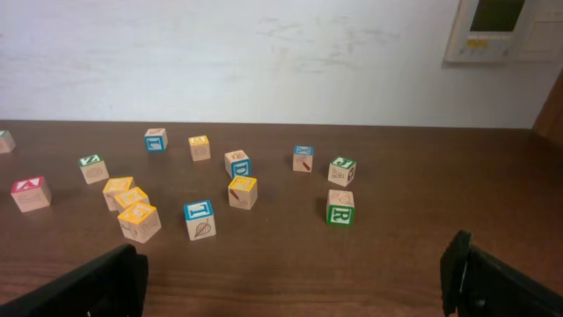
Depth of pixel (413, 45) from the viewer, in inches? 21.7
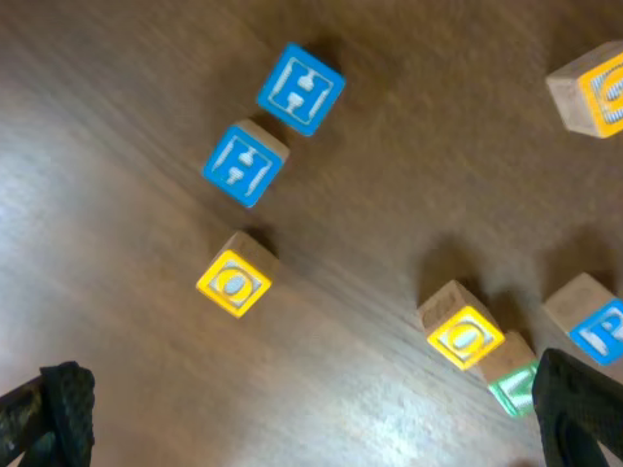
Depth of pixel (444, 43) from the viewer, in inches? 8.1
